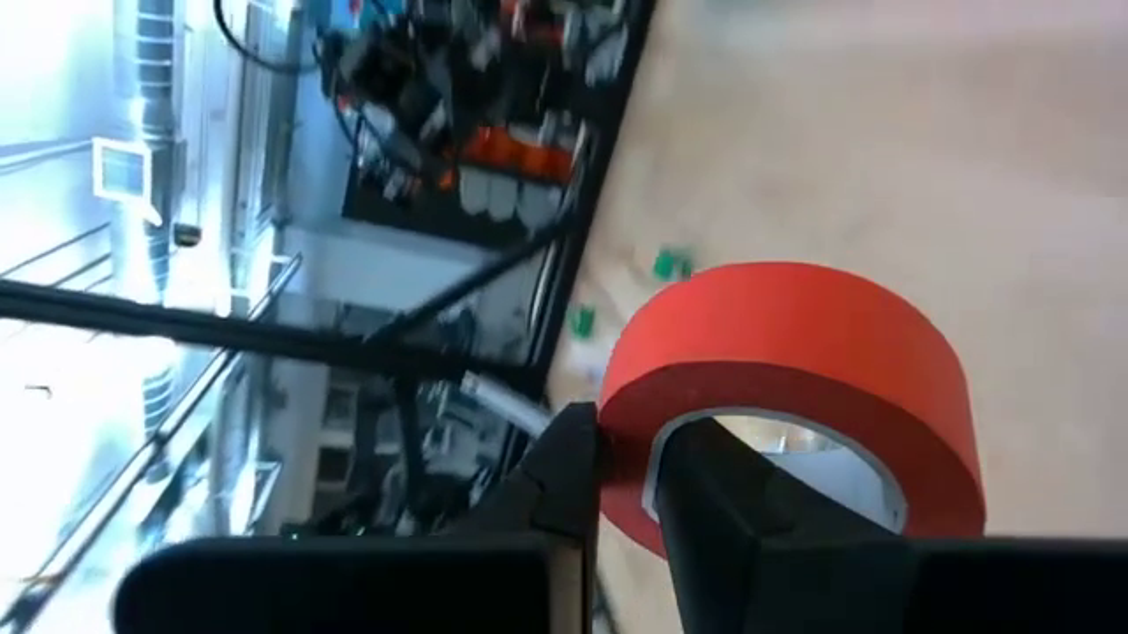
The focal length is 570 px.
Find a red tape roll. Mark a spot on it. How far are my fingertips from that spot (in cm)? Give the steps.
Where the fingertips would meet: at (621, 416), depth ≈ 10.9 cm
Red tape roll: at (785, 337), depth ≈ 7.7 cm
Ahead = object depth - fingertip depth = 7.7 - 10.9 = -3.2 cm
Right of the fingertips ≈ 1.9 cm
Down from the fingertips ≈ -1.6 cm
Total distance = √(ahead² + right² + down²) = √((-3.2)² + 1.9² + (-1.6)²) = 4.1 cm
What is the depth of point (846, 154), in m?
0.282
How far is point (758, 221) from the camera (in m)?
0.347
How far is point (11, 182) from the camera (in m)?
2.936
